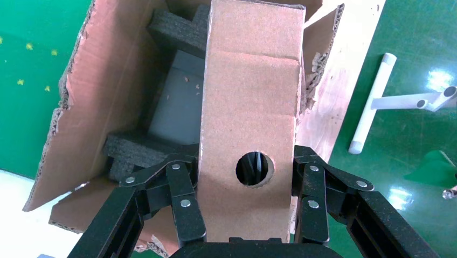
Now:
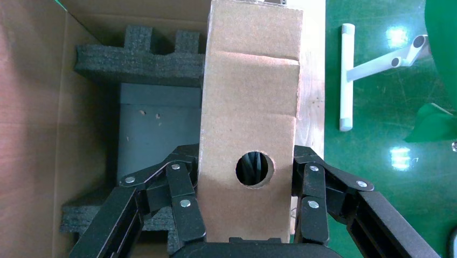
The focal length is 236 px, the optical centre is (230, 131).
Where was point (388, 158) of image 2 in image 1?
[384, 191]
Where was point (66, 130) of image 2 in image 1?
[128, 75]
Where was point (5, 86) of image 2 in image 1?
[106, 30]
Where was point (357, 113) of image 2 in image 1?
[370, 141]
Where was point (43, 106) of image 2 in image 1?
[121, 51]
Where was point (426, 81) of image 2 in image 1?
[447, 131]
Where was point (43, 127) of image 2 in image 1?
[116, 67]
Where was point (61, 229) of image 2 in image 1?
[102, 151]
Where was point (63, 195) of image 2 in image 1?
[111, 126]
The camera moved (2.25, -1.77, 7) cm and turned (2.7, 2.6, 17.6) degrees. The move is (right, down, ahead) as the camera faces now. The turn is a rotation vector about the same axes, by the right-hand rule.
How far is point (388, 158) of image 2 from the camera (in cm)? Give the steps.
Match in image 1: (384, 191)
Lens distortion: small
Corrected for the turn = (384, 191) rotated by (-2.7, -2.6, -17.6) degrees = (383, 154)
Disparity in x = 383 − 388 = -5 px, too small to triangulate
Depth ≈ 130.2 cm
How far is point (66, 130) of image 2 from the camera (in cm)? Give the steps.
Match in image 1: (128, 75)
Lens distortion: small
Corrected for the turn = (128, 75) rotated by (-2.7, -2.6, -17.6) degrees = (105, 121)
Disparity in x = 105 − 66 = 39 px
Pixels from centre = 105 − 230 = -125 px
Depth = (focal length × move right − pixels from centre × move ahead) ÷ disparity = (236 × 2.25 − (-125) × 7) ÷ 39 = (531 − (-875)) ÷ 39 = 1406 ÷ 39 = 36.1 cm
